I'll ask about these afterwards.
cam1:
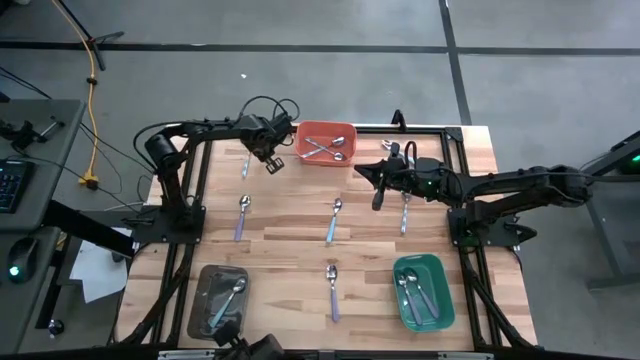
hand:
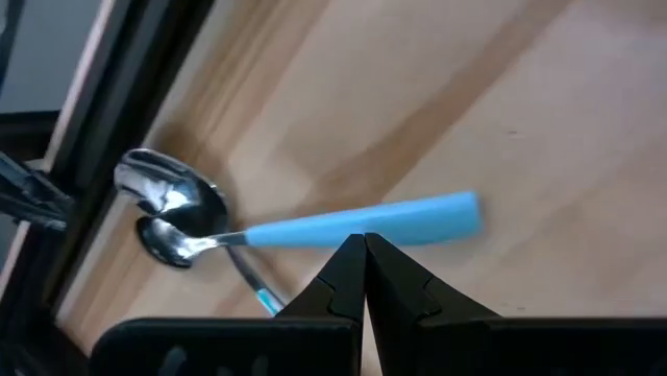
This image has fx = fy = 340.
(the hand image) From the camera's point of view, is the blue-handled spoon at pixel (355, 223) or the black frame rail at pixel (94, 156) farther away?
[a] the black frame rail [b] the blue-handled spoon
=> a
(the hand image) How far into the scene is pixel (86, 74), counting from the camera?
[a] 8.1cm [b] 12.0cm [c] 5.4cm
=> b
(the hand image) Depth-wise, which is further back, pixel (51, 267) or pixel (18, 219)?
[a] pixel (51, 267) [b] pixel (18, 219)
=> a
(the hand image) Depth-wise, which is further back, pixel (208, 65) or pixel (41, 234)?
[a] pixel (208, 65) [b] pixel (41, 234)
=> b
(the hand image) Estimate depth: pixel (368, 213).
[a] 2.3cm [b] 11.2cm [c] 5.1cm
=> b
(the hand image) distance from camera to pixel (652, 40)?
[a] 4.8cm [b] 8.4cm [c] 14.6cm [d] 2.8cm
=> b
